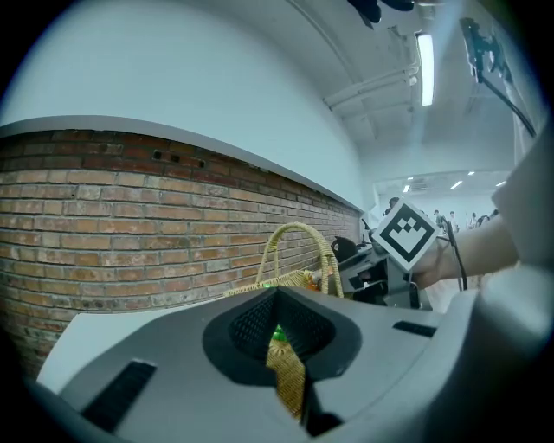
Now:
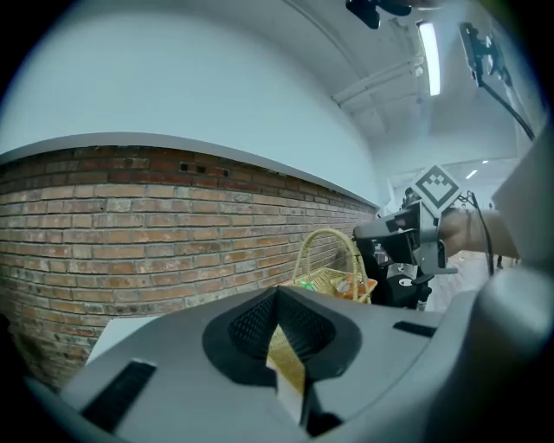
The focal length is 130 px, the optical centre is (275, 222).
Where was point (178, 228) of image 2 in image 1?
[146, 220]
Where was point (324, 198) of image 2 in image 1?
[307, 198]
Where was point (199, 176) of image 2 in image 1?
[172, 165]
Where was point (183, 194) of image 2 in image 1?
[153, 183]
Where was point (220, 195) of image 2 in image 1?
[193, 187]
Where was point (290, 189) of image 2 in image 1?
[271, 186]
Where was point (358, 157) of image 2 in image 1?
[345, 160]
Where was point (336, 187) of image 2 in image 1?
[320, 188]
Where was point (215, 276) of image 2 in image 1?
[184, 274]
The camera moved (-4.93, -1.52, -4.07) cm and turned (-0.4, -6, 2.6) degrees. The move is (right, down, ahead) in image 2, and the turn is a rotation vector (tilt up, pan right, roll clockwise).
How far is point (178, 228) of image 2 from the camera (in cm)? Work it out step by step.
In image 1: (146, 220)
Lens distortion: too large to triangulate
Depth by eye: about 46.2 cm
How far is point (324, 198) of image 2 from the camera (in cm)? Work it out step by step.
In image 1: (307, 198)
Lens distortion: small
With the camera's turn undone = (307, 198) rotated by (0.4, 6, -2.6) degrees = (321, 194)
Shift in y = 194 - 198 = -4 px, too small to triangulate
Depth by eye: about 112.4 cm
